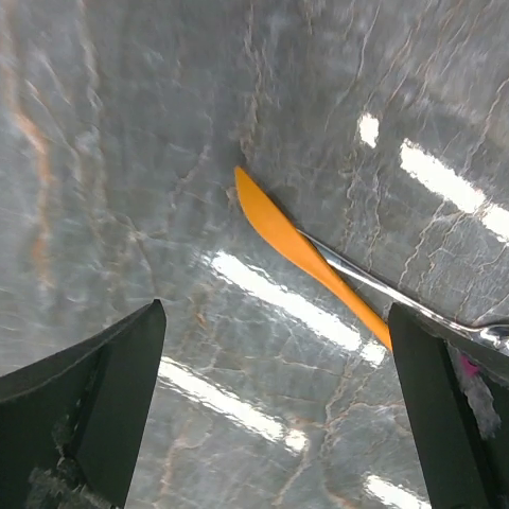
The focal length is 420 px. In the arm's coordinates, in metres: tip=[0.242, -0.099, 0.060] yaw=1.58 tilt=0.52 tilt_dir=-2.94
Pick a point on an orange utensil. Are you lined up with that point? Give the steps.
Orange utensil: at (267, 220)
Where the gripper would land: (288, 263)
Gap right in the picture ≈ -0.009 m
Gap up in the picture ≈ 0.021 m
Picture right, in the arm's axes = (cos(yaw), sin(yaw)) = (cos(1.58), sin(1.58)) = (-0.009, 1.000)
Picture up, in the arm's axes = (-sin(yaw), cos(yaw)) = (-1.000, -0.009)
Move = gap right · picture right + gap up · picture up = -0.009 · (-0.009, 1.000) + 0.021 · (-1.000, -0.009) = (-0.021, -0.009) m
Target = tip + move = (0.242, -0.099) + (-0.021, -0.009) = (0.221, -0.108) m
Length of the move = √((-0.021)² + (-0.009)²) = 0.023 m
Lined up (within 0.02 m)? 0.023 ≥ 0.02, so no
